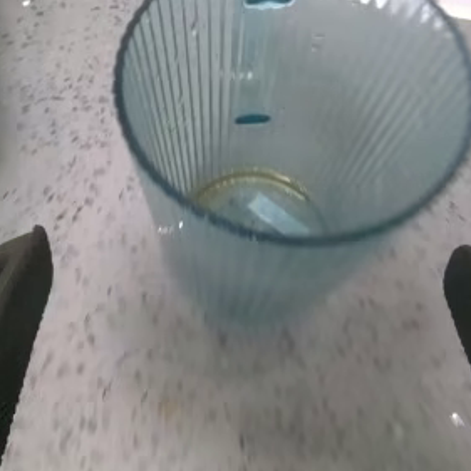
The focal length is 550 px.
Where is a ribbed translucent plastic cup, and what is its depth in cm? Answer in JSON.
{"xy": [295, 81], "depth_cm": 17.5}
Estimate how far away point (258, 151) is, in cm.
22.0
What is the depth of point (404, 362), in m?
0.21
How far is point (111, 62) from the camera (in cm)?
25.6
